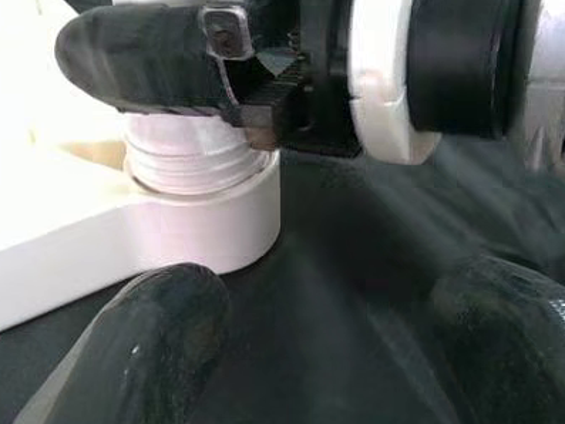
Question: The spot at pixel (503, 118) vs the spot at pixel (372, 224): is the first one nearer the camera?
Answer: yep

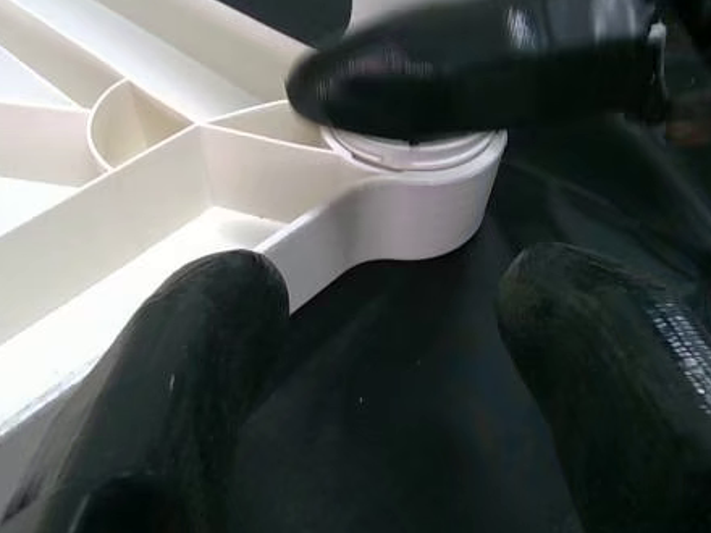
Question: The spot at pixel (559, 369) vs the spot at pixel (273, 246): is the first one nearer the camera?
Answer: yep

